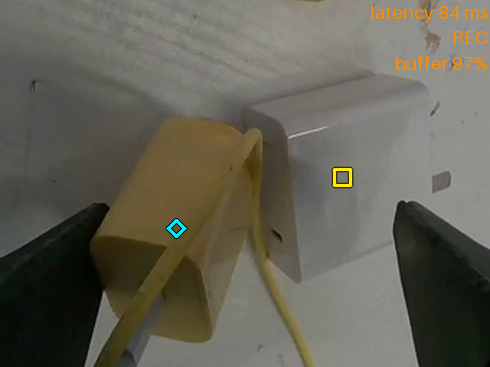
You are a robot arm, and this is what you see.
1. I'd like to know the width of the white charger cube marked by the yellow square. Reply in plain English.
5.5 cm wide.
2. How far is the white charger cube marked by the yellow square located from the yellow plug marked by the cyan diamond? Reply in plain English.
About 6.6 cm, straight-line.
